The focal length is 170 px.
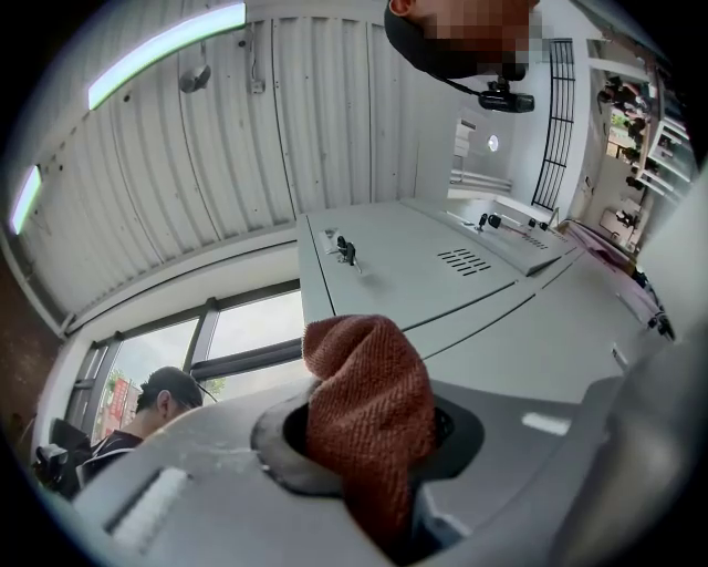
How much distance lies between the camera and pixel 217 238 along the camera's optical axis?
4.116 feet

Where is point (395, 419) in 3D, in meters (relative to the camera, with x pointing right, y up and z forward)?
(0.016, -0.058, 0.060)

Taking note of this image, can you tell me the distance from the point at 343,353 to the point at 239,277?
64.29 inches

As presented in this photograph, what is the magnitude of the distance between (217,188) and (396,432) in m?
1.733

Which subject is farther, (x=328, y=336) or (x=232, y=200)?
(x=232, y=200)

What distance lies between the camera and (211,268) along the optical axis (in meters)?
1.175

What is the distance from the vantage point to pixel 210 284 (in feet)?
4.111

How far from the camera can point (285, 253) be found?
1339mm

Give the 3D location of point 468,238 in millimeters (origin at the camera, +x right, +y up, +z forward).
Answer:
(233, 102, 306)

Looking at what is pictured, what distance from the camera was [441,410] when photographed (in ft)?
0.198

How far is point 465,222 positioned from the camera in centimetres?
35.3

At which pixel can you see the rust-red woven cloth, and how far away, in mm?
[371, 387], 70 mm

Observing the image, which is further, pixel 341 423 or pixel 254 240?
pixel 254 240

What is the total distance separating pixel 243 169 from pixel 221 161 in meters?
0.198

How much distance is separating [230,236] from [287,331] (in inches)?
40.69

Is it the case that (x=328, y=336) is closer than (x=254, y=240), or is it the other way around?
(x=328, y=336)

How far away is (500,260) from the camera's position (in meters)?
0.238

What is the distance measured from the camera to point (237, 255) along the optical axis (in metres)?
1.259
